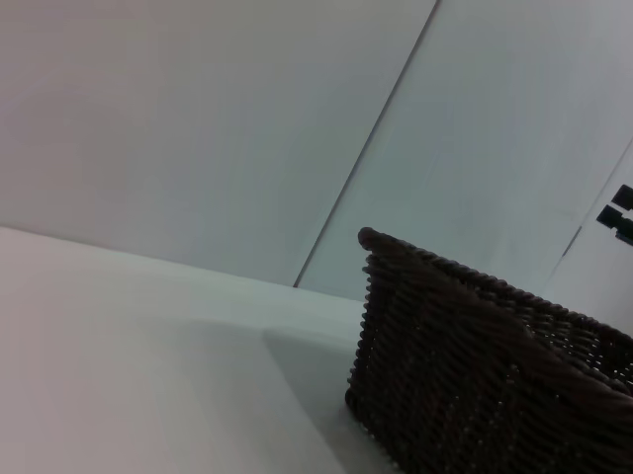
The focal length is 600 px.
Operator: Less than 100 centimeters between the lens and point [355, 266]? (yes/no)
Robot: yes
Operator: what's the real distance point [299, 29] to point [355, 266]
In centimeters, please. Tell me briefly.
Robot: Close to 23.8 centimeters.
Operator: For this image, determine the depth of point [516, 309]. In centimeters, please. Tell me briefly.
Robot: Estimated at 45.0 centimeters.
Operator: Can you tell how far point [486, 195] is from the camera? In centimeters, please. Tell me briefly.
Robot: 62.3 centimeters from the camera.
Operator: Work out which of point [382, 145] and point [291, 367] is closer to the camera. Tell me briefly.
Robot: Going with point [291, 367].
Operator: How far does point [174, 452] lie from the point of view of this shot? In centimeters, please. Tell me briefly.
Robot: About 26.5 centimeters.
